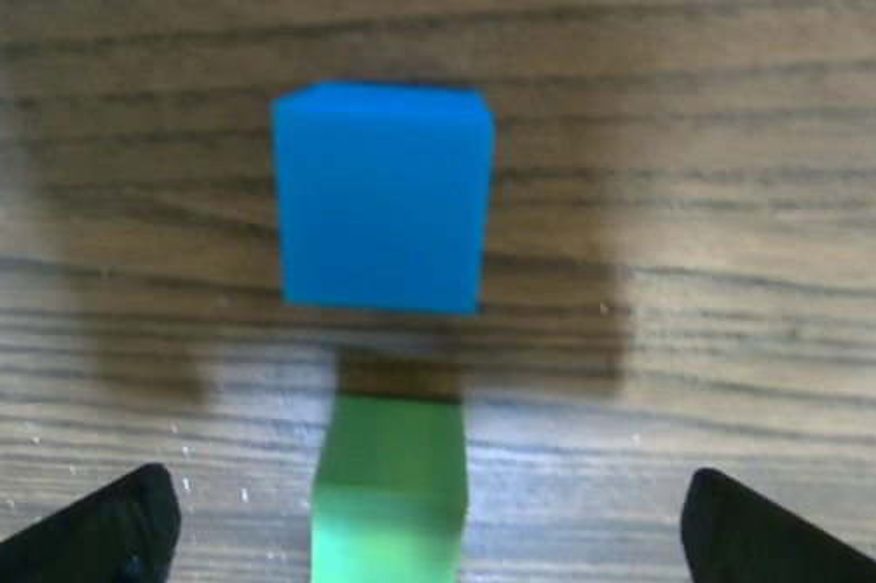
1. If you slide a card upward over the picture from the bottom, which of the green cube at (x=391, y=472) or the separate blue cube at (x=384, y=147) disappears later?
the separate blue cube
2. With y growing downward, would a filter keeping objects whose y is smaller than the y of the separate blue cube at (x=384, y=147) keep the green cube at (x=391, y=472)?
no
